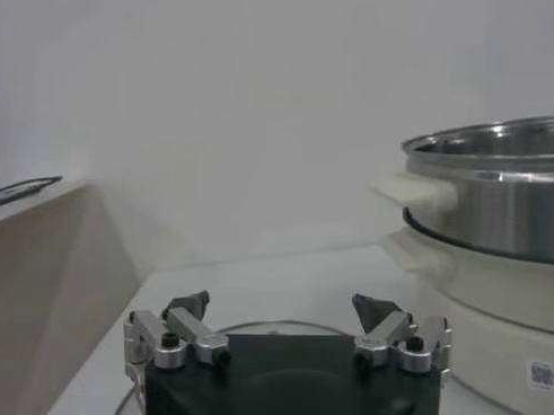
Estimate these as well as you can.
Q: Where along the depth axis is the spot at pixel (544, 74), counting from the camera? [metres]
A: About 0.647 meters.
Q: What's the distance from my viewpoint to the spot at pixel (236, 155)? [metres]
A: About 0.685 meters.
Q: depth from camera for the spot at pixel (143, 150)
[metres]
A: About 0.682 meters.
Q: closest to cam between the spot at pixel (379, 191) and the spot at pixel (37, 156)?
A: The spot at pixel (379, 191).
Q: How far is the spot at pixel (174, 139) from me, looking through this camera? [metres]
A: About 0.677 meters.
Q: Could you tell me how far apart the spot at pixel (37, 156) and the spot at pixel (236, 155) really are? [metres]
A: About 0.376 meters.
Q: I want to know how far the spot at pixel (544, 74) is from the spot at pixel (174, 139). [metres]
A: About 0.660 meters.
